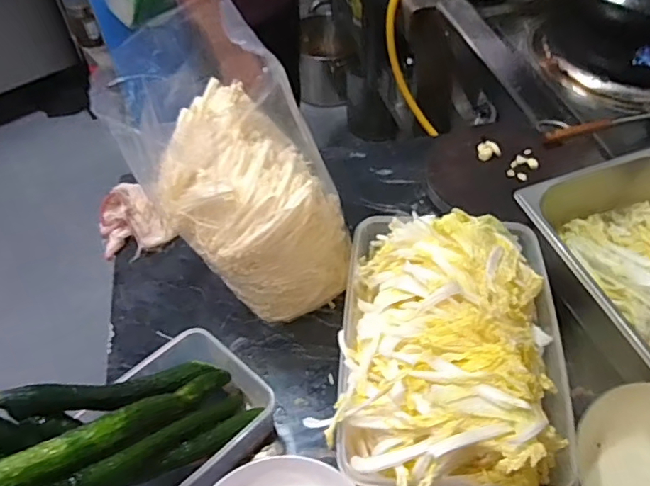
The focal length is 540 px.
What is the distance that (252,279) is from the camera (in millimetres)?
692

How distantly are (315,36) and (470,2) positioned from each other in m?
1.33

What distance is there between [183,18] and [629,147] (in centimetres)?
83.8

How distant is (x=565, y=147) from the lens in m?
0.98

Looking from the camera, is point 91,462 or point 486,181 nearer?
point 91,462

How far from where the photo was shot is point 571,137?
39.51 inches

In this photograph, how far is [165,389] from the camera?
2.077 ft

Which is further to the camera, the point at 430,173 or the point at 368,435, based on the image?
the point at 430,173

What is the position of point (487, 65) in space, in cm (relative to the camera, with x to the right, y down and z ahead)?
(34.4, -36.6, 119.7)

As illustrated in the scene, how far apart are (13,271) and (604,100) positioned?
2.00 m

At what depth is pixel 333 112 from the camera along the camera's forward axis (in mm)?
2430

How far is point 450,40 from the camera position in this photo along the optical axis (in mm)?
1344

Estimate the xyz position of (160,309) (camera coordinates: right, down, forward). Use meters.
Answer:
(-0.238, 0.100, 0.789)

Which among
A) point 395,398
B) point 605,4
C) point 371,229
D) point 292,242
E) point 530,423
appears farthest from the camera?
point 605,4

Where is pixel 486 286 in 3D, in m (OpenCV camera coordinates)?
(0.181, 0.051, 0.602)

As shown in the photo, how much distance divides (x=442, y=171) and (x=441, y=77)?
0.70 m

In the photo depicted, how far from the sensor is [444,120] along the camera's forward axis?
155.4cm

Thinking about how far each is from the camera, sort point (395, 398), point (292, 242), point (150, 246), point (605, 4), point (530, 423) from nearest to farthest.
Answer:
point (530, 423) < point (395, 398) < point (292, 242) < point (150, 246) < point (605, 4)

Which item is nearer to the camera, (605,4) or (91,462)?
(91,462)

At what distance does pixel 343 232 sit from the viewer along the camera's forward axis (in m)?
0.75

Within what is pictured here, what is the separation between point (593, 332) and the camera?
27.56 inches

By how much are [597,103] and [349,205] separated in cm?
64.1
